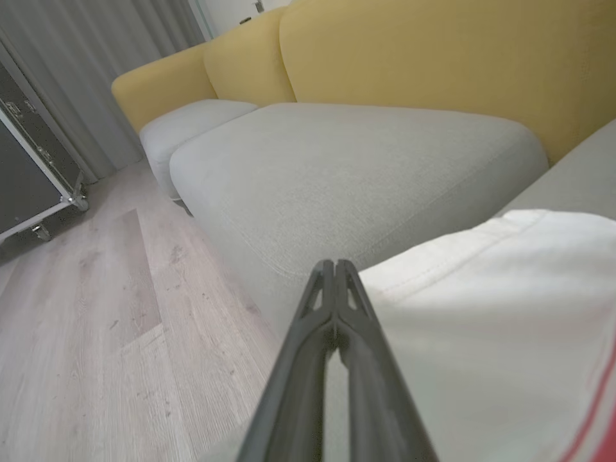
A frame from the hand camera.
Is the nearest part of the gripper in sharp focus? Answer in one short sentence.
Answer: No, the nearest part of the gripper looks blurry.
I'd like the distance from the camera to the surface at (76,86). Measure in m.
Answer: 2.6 metres
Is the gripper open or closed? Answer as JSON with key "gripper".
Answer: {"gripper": "closed"}
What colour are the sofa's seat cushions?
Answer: Light grey
